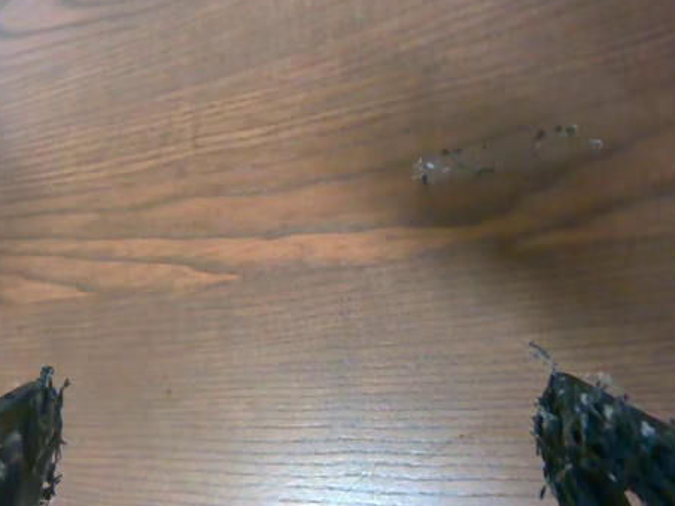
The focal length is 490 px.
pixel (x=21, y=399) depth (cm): 8
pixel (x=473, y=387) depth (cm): 22
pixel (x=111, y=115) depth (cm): 31
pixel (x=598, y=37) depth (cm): 24
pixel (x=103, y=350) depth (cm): 27
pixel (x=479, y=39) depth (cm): 25
